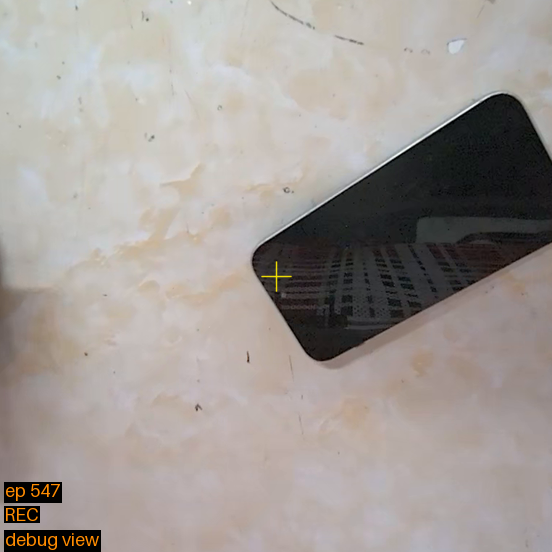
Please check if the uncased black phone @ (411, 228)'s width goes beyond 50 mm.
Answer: Yep
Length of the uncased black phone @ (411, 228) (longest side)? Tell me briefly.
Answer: Looks like 145 mm.
